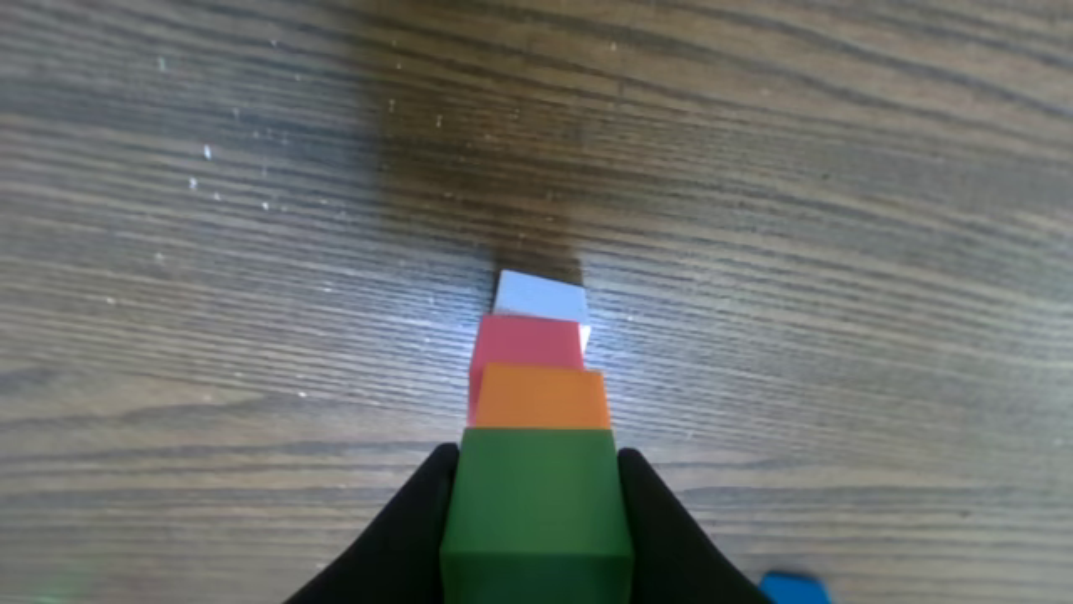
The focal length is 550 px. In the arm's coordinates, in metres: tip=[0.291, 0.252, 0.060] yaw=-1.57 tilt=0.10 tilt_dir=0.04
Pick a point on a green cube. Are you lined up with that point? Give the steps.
Green cube: pixel (537, 502)
Going straight down, the gripper lands at: (538, 375)
Gap right in the picture ≈ 0.000 m
Gap up in the picture ≈ 0.011 m (measured parallel to the ground, though from here the point appears below the landing spot)
Picture right, in the arm's axes = (cos(yaw), sin(yaw)) = (cos(-1.57), sin(-1.57)) = (0.001, -1.000)
Picture up, in the arm's axes = (-sin(yaw), cos(yaw)) = (1.000, 0.001)
Move = gap right × picture right + gap up × picture up = 0.000 × (0.001, -1.000) + 0.011 × (1.000, 0.001) = (0.011, 0.000) m
Target = tip + move = (0.291, 0.252) + (0.011, 0.000) = (0.302, 0.252) m
Distance to move = √(0.011² + 0.000²) = 0.011 m
Lined up (within 0.02 m)? 0.011 < 0.02, so yes
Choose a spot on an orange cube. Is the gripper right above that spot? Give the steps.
Orange cube: pixel (540, 398)
Going straight down, the gripper lands at: (538, 375)
Gap right in the picture ≈ 0.000 m
Gap up in the picture ≈ 0.011 m (measured parallel to the ground, though from here the point appears below the landing spot)
Picture right, in the arm's axes = (cos(yaw), sin(yaw)) = (cos(-1.57), sin(-1.57)) = (0.001, -1.000)
Picture up, in the arm's axes = (-sin(yaw), cos(yaw)) = (1.000, 0.001)
Move = gap right × picture right + gap up × picture up = 0.000 × (0.001, -1.000) + 0.011 × (1.000, 0.001) = (0.011, 0.000) m
Target = tip + move = (0.291, 0.252) + (0.011, 0.000) = (0.302, 0.252) m
Distance to move = √(0.011² + 0.000²) = 0.011 m
Lined up (within 0.02 m)? 0.011 < 0.02, so yes
